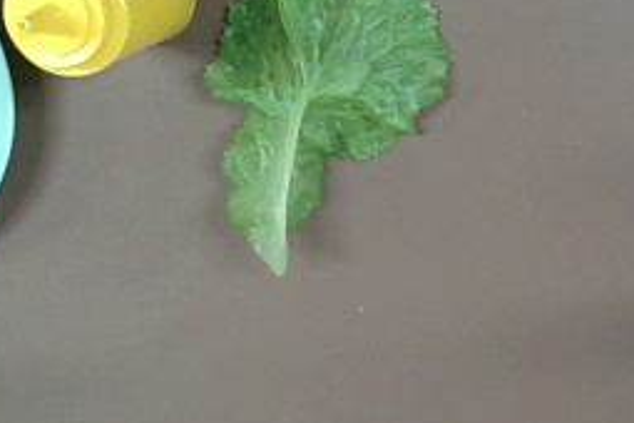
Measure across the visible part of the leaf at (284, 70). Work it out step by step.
Real size ≈ 10.6 cm
Endpoints: (227, 17), (375, 155)
Size in the image = √((375 − 227)² + (155 − 17)²) = 202 px
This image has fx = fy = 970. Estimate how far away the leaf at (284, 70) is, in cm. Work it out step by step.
Distance from the camera = focal length × real size / size in the image = 970 × 10.6 / 202 = 50.9 cm
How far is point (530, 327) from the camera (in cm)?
56.7
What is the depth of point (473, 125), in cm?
53.0
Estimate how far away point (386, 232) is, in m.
0.546
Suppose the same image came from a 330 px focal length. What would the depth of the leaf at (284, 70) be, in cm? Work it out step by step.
Distance from the camera = focal length × real size / size in the image = 330 × 10.6 / 202 = 17.3 cm
